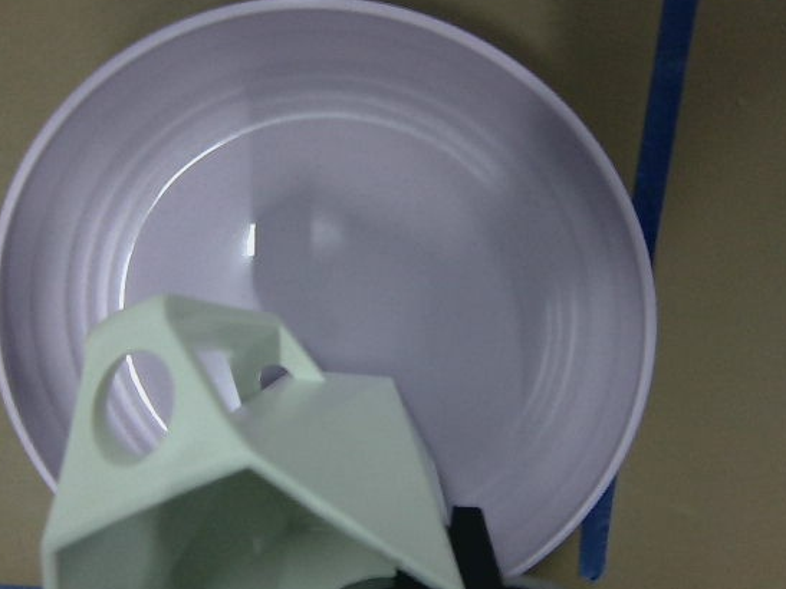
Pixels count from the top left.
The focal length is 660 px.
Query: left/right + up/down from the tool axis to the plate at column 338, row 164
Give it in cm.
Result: left: 3.0; up: 9.5
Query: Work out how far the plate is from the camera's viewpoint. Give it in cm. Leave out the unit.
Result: 20.7
